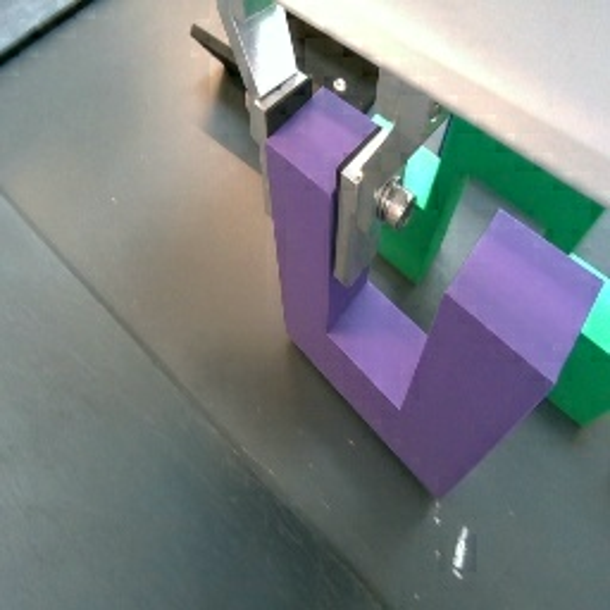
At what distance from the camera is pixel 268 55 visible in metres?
0.123

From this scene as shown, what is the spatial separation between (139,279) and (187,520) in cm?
12.8

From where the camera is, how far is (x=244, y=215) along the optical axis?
24.8 cm

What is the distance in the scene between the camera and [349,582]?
0.154 metres

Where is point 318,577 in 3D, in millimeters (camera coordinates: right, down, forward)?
(8, 83, 149)

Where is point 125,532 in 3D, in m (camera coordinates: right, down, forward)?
(-0.059, 0.059, 0.127)

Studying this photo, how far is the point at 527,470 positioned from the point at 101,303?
245 mm

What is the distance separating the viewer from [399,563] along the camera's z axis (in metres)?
0.169

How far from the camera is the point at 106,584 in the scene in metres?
0.113

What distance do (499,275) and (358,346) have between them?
0.245ft

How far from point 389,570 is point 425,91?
0.510ft

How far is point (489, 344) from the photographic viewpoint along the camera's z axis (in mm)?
96

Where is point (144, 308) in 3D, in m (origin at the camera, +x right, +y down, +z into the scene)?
(-0.092, 0.002, 0.222)

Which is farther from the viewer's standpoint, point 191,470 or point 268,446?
point 268,446

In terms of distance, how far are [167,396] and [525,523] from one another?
0.586 feet

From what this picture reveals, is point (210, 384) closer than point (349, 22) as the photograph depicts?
No

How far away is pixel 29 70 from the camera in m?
0.310

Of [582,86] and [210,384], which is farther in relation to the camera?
[210,384]

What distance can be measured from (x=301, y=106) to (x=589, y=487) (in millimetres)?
193

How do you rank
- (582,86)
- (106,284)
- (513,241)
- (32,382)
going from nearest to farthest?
(582,86), (513,241), (32,382), (106,284)

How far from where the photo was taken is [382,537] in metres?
0.174

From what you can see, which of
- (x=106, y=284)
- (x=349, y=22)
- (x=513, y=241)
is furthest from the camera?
(x=106, y=284)

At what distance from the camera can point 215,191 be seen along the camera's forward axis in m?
0.256
